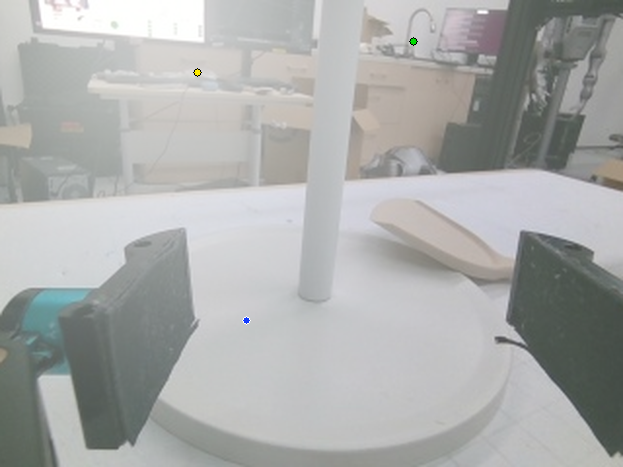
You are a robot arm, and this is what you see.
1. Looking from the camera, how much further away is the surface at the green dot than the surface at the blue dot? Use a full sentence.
Relative to the camera, the surface at the green dot is deeper than the surface at the blue dot by 3.27 meters.
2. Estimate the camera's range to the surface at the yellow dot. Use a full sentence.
Measured from the camera, the surface at the yellow dot is 1.81 meters away.
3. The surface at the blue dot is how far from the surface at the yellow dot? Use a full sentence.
Measured in 3D, the distance from the surface at the yellow dot to the surface at the blue dot is 1.81 meters.
